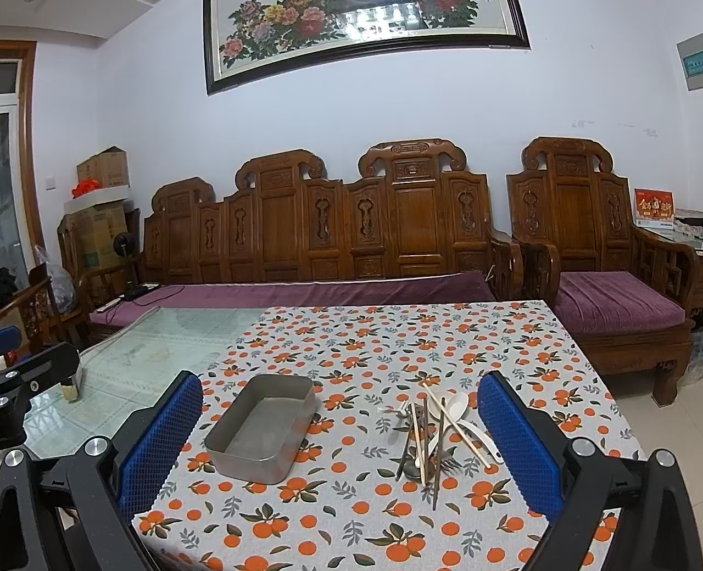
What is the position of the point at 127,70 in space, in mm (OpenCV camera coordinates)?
(-1661, -1612, 1729)

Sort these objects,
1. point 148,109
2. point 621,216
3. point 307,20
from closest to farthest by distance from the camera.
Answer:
point 621,216, point 307,20, point 148,109

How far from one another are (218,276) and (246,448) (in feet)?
5.049

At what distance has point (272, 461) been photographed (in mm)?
394

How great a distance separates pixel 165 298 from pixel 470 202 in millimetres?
1649

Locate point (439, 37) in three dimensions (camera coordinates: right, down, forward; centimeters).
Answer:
(45.3, -123.4, 131.7)

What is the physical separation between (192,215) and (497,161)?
1743 millimetres

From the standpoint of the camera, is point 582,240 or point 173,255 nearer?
point 582,240

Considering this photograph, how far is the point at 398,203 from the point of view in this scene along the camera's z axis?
158.2 cm

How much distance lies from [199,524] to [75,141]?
276.7 cm

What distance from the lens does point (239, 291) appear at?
1640 mm

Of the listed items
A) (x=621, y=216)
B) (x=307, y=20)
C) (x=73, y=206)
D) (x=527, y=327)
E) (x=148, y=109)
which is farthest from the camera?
(x=148, y=109)

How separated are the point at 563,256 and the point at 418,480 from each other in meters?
1.427

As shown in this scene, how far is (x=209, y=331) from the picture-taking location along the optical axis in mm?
936

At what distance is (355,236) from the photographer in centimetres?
164.3

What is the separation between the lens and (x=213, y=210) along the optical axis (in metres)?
1.838

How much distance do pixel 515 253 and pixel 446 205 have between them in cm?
63.5

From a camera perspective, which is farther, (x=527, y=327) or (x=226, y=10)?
(x=226, y=10)

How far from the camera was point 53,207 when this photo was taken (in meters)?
1.641

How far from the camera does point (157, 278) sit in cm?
198.7

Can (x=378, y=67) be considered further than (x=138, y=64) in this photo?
No

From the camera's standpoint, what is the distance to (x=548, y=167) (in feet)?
4.469

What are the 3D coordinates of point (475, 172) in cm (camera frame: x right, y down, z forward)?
(60.4, -54.7, 150.0)
